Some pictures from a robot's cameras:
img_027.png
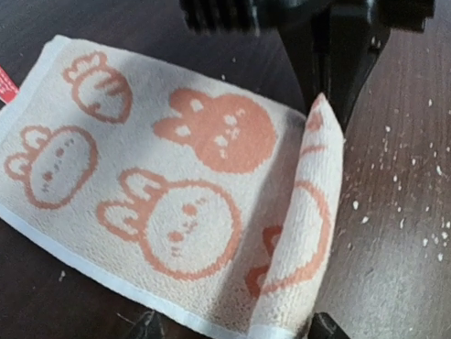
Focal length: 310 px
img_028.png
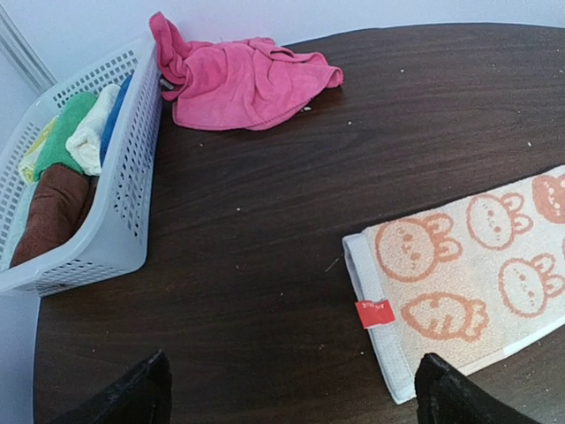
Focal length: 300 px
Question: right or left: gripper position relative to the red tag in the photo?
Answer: Left.

